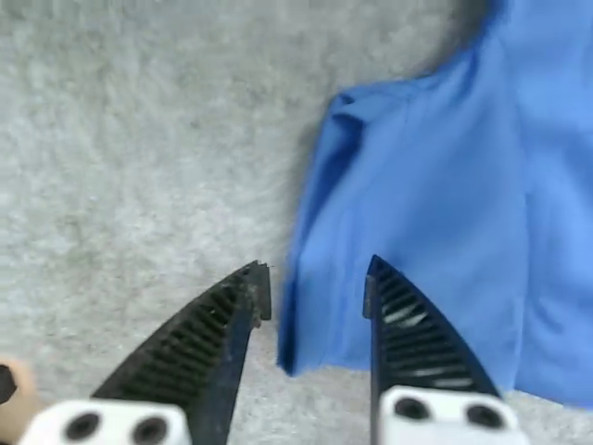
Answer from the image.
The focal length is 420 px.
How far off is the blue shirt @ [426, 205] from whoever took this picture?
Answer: 14.6 centimetres
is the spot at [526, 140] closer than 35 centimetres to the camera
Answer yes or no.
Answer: Yes
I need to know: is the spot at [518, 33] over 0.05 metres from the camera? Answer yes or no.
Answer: Yes
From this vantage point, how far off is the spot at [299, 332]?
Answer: 16.2 centimetres
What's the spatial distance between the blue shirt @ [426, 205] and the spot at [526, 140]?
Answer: 3.9 centimetres
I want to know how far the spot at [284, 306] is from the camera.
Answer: 16.3 centimetres
